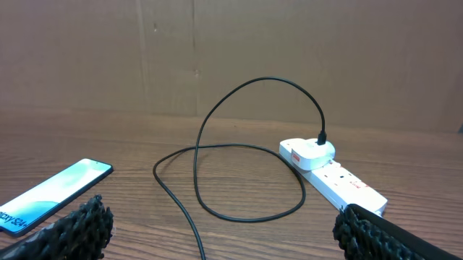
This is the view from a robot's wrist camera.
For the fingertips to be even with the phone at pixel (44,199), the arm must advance 19.5cm.
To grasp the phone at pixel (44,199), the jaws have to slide left.
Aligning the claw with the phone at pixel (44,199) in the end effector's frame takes 27.4cm to the left and 16.6cm down.
